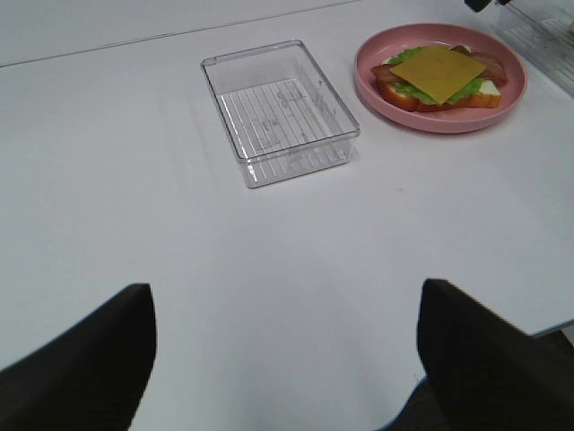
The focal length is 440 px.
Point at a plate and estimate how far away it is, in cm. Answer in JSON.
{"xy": [395, 39], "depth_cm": 62.2}
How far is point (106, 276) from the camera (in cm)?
40.6
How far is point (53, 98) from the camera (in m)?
0.58
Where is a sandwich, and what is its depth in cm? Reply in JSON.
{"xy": [431, 78], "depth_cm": 53.3}
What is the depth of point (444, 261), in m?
0.41
